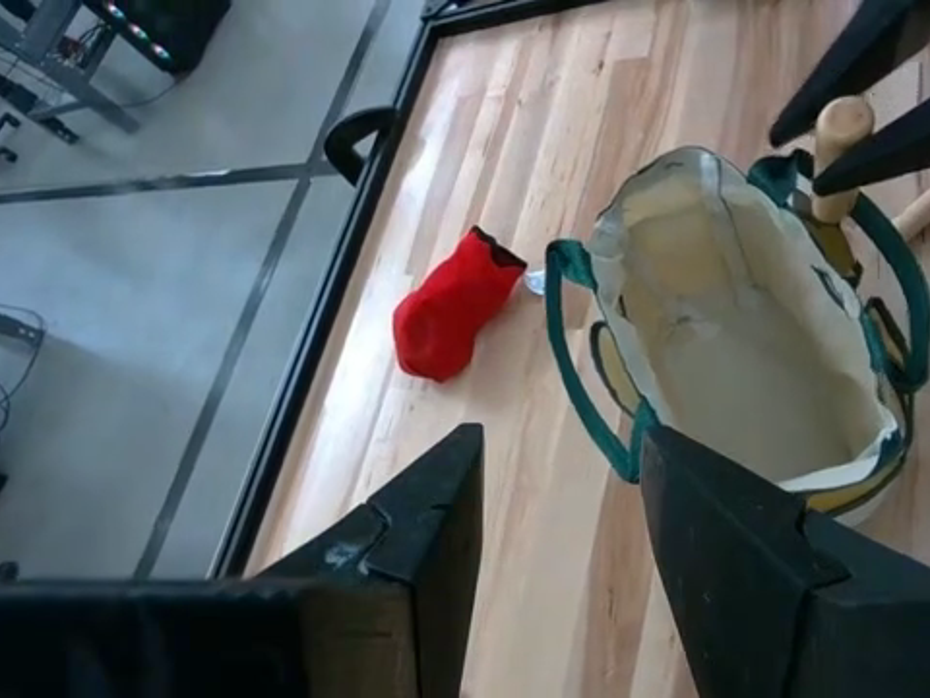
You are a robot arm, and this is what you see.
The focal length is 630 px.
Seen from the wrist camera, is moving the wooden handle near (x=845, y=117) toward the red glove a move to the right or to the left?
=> Left.
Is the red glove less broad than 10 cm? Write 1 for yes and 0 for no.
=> 1
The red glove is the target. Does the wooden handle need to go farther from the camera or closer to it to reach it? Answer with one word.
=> Farther.
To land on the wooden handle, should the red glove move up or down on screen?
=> Up.
